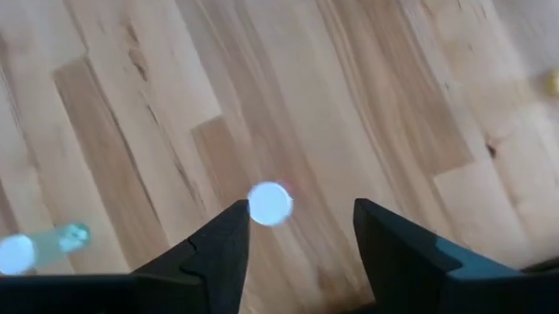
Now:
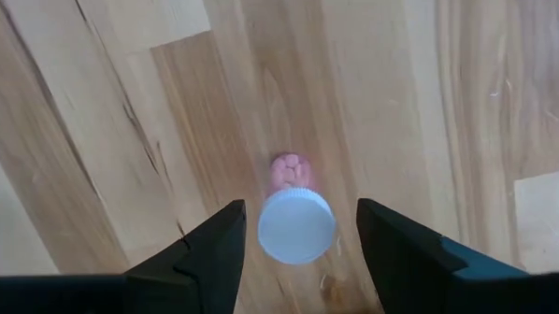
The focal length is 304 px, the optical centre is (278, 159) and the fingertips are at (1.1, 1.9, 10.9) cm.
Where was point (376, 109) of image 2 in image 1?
[325, 143]
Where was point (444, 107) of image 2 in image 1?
[368, 136]
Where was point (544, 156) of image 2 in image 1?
[447, 157]
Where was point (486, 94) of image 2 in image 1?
[393, 124]
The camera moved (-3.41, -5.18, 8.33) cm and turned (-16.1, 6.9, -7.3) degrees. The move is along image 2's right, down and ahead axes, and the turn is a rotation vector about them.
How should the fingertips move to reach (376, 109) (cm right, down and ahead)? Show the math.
Same point in image 1: (325, 143)
Lens distortion: small
Without the rotation = (325, 143) rotated by (16.1, -6.9, 7.3) degrees = (297, 59)
Parallax in x = 297 - 376 = -79 px
Pixels from centre = 297 - 278 = 19 px
Depth = (focal length * move right - pixels from centre * move ahead) / parallax = (304 * (-3.41) - 19 * 8.33) / (-79) = (-1036.64 - 158.27) / (-79) = -1194.91 / (-79) = 15.1 cm
Right of the camera = (x - centre x) * depth / focal length = (376 - 278) * 15.1 / 304 = 4.9 cm
Down from the camera = (y - centre y) * depth / focal length = (109 - 159) * 15.1 / 304 = -2.5 cm
From the fingertips = (right, down, depth) - fingertips = (4.9, -2.5, 15.1) - (1.1, 1.9, 10.9) = (3.8, -4.4, 4.2) cm
If I closed now, would that point be between the fingertips? no
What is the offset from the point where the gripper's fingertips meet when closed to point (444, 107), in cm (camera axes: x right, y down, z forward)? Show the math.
Same point in image 1: (368, 136)
Lens distortion: small
Without the rotation = (368, 136) rotated by (16.1, -6.9, 7.3) degrees = (341, 58)
Parallax in x = 341 - 444 = -103 px
Pixels from centre = 341 - 278 = 63 px
Depth = (focal length * move right - pixels from centre * move ahead) / parallax = (304 * (-3.41) - 63 * 8.33) / (-103) = (-1036.64 - 524.79) / (-103) = -1561.43 / (-103) = 15.2 cm
Right of the camera = (x - centre x) * depth / focal length = (444 - 278) * 15.2 / 304 = 8.3 cm
Down from the camera = (y - centre y) * depth / focal length = (107 - 159) * 15.2 / 304 = -2.6 cm
From the fingertips = (right, down, depth) - fingertips = (8.3, -2.6, 15.2) - (1.1, 1.9, 10.9) = (7.2, -4.5, 4.3) cm
If I closed now, would that point be between the fingertips? no
